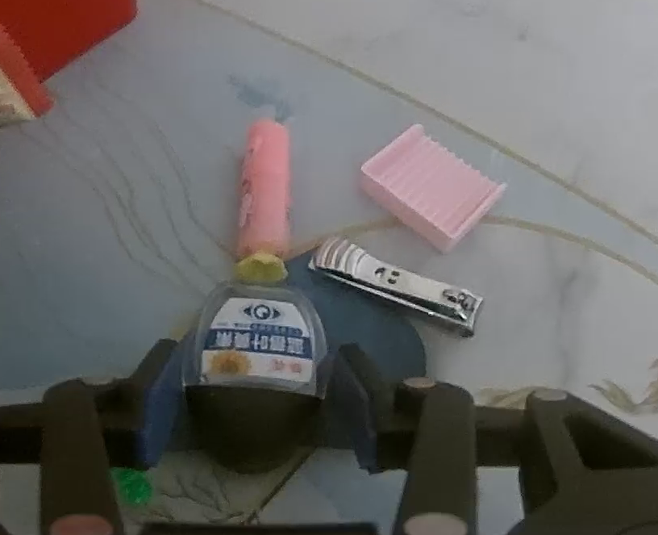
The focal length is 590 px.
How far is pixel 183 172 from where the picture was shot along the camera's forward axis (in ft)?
0.68

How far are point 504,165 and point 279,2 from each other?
13.7 centimetres

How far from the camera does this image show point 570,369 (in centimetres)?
18.4

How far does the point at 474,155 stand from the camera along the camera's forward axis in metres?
0.23

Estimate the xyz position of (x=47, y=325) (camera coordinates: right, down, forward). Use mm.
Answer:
(-84, 19, 168)

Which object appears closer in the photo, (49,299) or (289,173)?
(49,299)

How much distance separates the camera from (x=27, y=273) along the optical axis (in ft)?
0.58

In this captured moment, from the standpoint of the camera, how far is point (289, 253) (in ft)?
0.64

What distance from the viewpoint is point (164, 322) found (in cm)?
17.5

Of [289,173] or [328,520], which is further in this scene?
[289,173]

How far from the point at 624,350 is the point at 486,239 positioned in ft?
0.21

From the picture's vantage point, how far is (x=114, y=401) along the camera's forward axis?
9.6cm

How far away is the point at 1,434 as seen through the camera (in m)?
0.08

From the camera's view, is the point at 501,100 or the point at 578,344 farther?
the point at 501,100

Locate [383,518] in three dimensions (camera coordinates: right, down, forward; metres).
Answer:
(0.016, 0.067, 0.151)

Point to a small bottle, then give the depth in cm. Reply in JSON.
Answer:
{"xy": [256, 343], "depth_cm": 14.3}

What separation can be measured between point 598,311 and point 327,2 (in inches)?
7.64

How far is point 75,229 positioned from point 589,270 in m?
0.18
